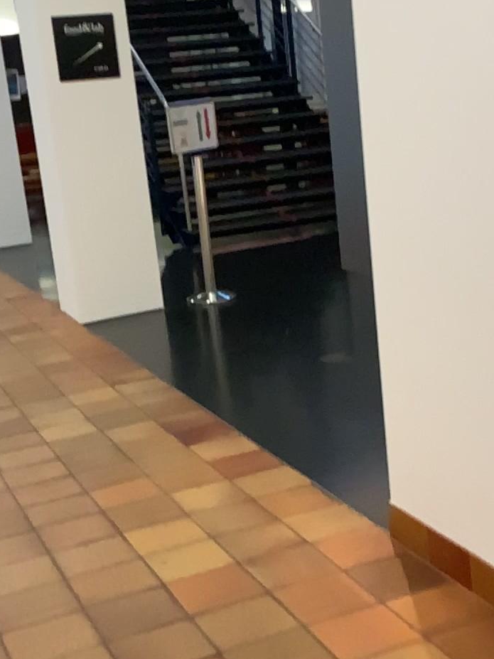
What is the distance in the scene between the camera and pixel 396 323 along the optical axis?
131 inches

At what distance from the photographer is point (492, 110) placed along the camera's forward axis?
2.70 metres

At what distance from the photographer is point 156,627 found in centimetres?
324

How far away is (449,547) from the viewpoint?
3.36 metres

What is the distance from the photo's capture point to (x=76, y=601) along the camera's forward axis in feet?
11.4

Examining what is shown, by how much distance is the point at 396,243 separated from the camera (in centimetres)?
327

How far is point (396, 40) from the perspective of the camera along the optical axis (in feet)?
10.1

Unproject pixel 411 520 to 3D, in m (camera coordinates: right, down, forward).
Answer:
(0.52, 0.60, 3.49)

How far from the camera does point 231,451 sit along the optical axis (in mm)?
4711

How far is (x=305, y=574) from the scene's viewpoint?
3.47 m
